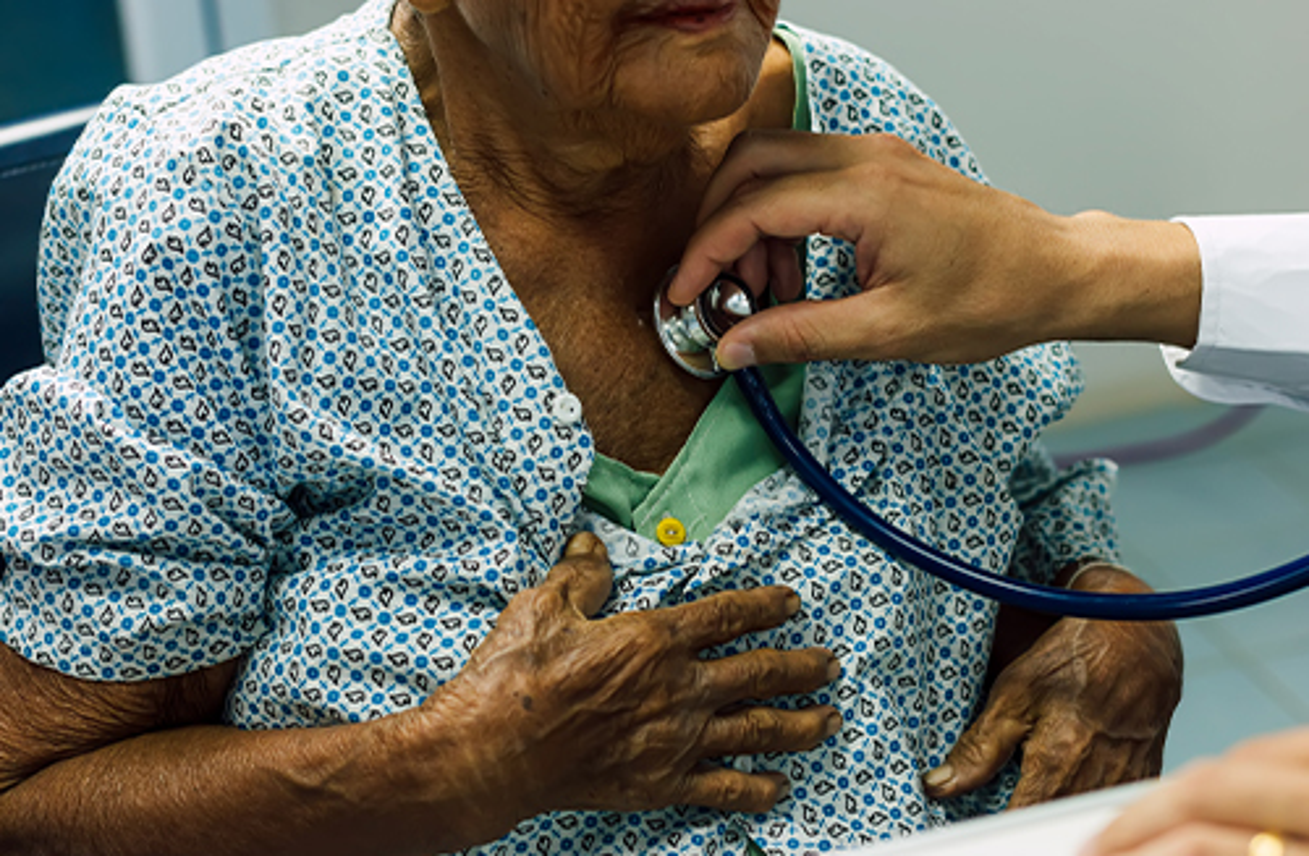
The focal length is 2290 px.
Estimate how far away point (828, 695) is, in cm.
95.4
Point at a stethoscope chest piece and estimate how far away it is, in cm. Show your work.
Position in the image: (702, 323)
Edges: (671, 354), (742, 284)
Size in pixels = sqrt((742 - 671)**2 + (354 - 284)**2) = 100 px
Physical size ~ 4.1 cm
Depth = focal length * physical size / size in pixels = 2290 * 4.1 / 100 = 93.9 cm
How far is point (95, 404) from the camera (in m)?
0.861
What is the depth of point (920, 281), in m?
0.931
